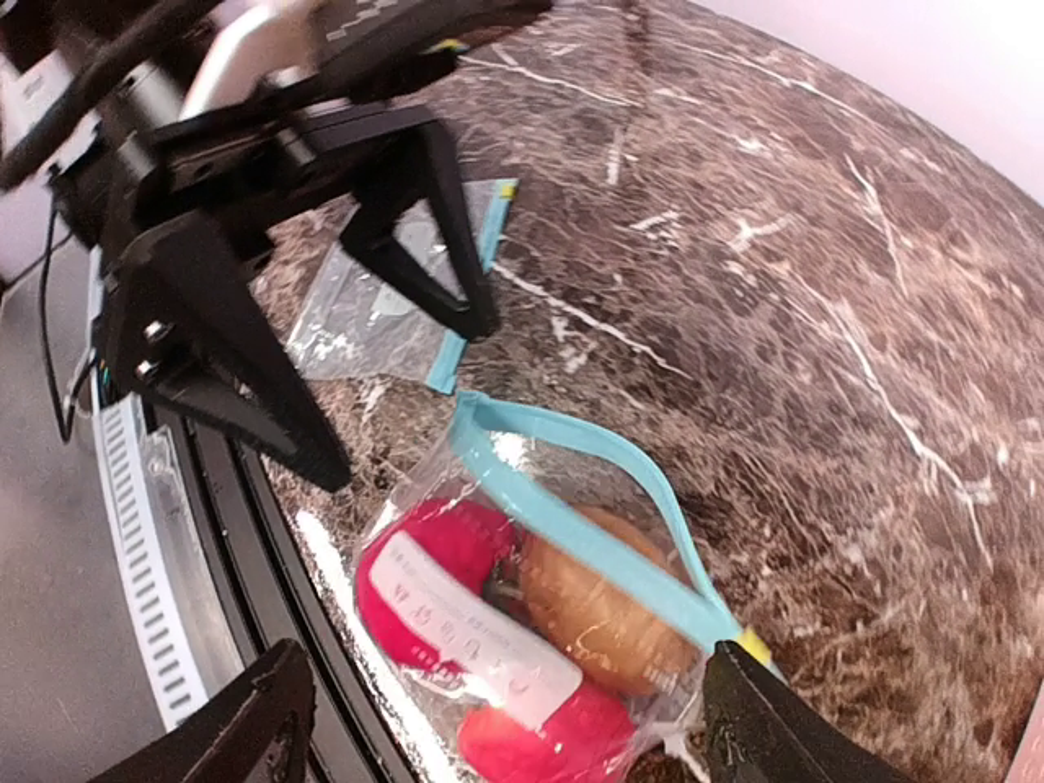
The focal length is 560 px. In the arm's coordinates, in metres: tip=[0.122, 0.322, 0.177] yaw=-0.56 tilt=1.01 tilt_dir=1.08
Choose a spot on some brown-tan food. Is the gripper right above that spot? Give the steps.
Brown-tan food: pixel (628, 651)
Spot straight below the gripper: (542, 691)
Offset right in the picture ~ 0.031 m
Offset up in the picture ~ 0.012 m
Picture right, in the arm's axes = (cos(yaw), sin(yaw)) = (cos(-0.56), sin(-0.56)) = (0.847, -0.531)
Picture up, in the arm's axes = (-sin(yaw), cos(yaw)) = (0.531, 0.847)
Move = offset right * picture right + offset up * picture up = 0.031 * (0.847, -0.531) + 0.012 * (0.531, 0.847) = (0.033, -0.006) m
Target = tip + move = (0.122, 0.322) + (0.033, -0.006) = (0.155, 0.316) m
Length of the move = sqrt(0.033**2 + (-0.006)**2) = 0.034 m
Lined up (within 0.02 m)? 0.034 >= 0.02, so no
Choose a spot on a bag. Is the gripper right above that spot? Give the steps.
Bag: pixel (539, 602)
Spot straight below the gripper: (542, 691)
Offset right in the picture ~ 0.000 m
Offset up in the picture ~ 0.032 m
Picture right, in the arm's axes = (cos(yaw), sin(yaw)) = (cos(-0.56), sin(-0.56)) = (0.847, -0.531)
Picture up, in the arm's axes = (-sin(yaw), cos(yaw)) = (0.531, 0.847)
Move = offset right * picture right + offset up * picture up = 0.000 * (0.847, -0.531) + 0.032 * (0.531, 0.847) = (0.017, 0.027) m
Target = tip + move = (0.122, 0.322) + (0.017, 0.027) = (0.139, 0.349) m
Length of the move = sqrt(0.017**2 + 0.027**2) = 0.032 m
Lined up (within 0.02 m)? 0.032 >= 0.02, so no
